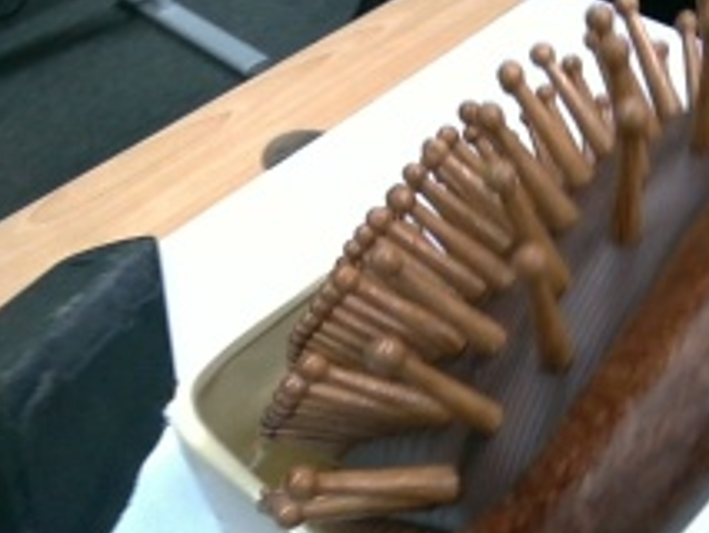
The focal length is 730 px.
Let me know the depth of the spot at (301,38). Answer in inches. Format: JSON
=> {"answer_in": 69.4}
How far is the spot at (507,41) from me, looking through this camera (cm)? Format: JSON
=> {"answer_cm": 49.2}
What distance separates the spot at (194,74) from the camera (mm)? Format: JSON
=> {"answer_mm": 1684}
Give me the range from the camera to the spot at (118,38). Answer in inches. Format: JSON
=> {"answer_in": 70.7}
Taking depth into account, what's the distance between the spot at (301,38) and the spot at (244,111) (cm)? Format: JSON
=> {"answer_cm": 135.3}
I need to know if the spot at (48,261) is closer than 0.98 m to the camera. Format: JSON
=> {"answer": true}
